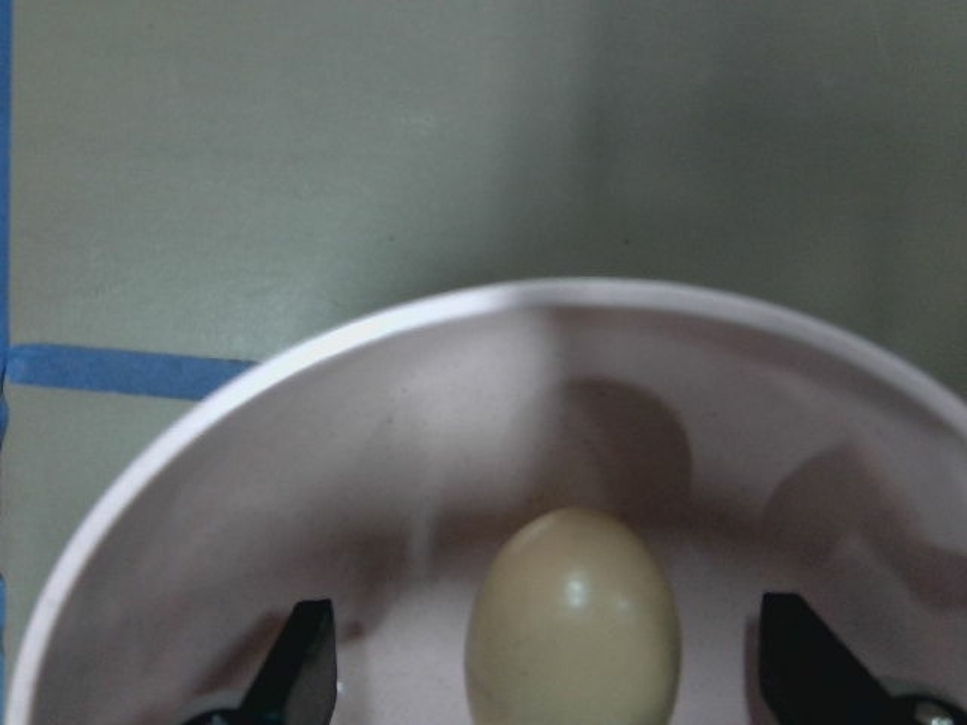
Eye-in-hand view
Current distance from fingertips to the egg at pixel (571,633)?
Approx. 33 mm

